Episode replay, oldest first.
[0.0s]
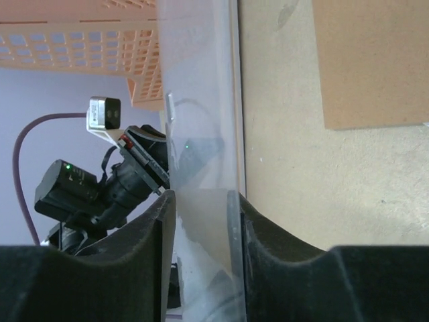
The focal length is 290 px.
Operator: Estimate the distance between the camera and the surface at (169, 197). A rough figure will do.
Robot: 13 cm
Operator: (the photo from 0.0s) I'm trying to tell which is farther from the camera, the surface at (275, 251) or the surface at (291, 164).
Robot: the surface at (291, 164)
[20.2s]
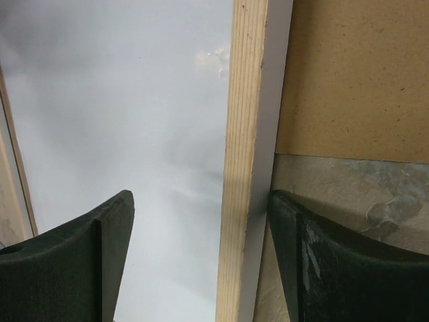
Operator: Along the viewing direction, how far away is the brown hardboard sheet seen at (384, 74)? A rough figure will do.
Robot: 11 cm
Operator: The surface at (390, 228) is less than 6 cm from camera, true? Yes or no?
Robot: no
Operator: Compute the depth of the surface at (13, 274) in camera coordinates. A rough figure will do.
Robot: 5 cm
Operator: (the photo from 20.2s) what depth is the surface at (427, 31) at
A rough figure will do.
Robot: 10 cm
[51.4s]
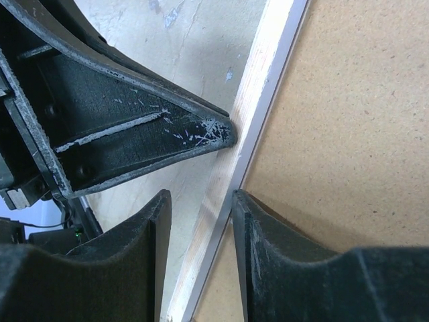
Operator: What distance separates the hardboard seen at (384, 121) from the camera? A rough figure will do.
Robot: 10 cm
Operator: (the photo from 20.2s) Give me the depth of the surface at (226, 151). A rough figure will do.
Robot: 14 cm
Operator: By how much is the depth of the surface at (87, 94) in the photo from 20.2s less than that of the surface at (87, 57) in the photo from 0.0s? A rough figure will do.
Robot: 14 cm
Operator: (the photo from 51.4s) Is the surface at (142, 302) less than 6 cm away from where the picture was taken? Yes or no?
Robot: no
